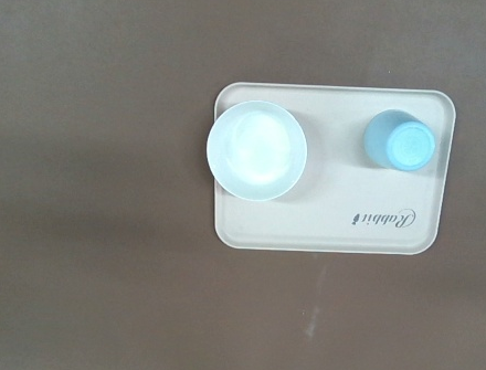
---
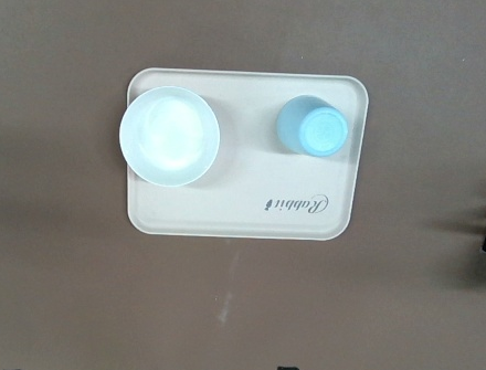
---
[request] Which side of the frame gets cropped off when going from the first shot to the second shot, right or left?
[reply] Left
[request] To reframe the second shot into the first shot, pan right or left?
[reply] Left
